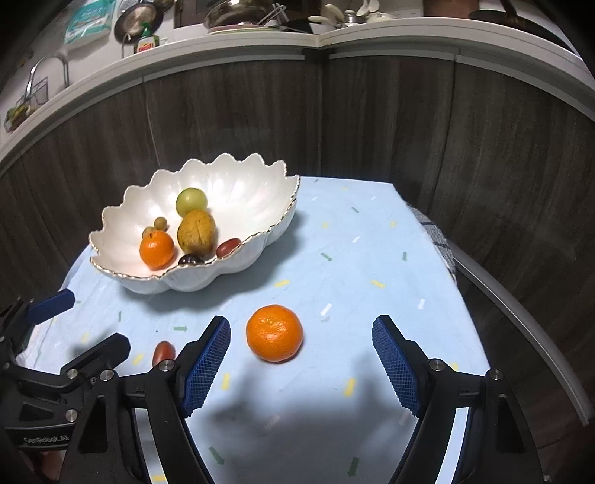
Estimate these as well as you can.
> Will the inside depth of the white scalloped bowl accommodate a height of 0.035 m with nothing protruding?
Yep.
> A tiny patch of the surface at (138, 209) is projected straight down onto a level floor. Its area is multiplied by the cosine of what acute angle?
60°.
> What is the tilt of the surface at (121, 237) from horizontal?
55°.
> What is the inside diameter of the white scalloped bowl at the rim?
0.271 m.
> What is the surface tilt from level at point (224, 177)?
49°.
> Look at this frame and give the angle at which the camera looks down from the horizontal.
39°.
